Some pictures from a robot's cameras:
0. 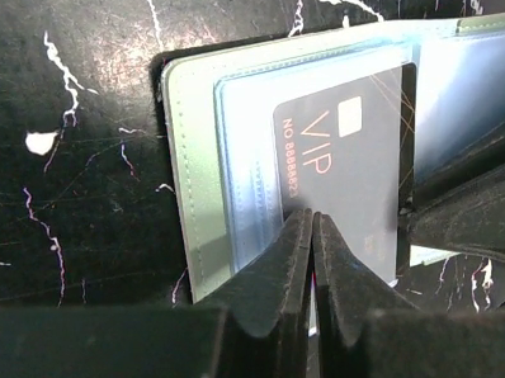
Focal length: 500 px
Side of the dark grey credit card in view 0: right.
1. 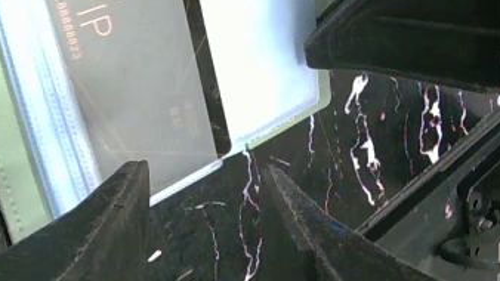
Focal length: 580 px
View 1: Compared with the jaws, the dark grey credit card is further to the left in the image.
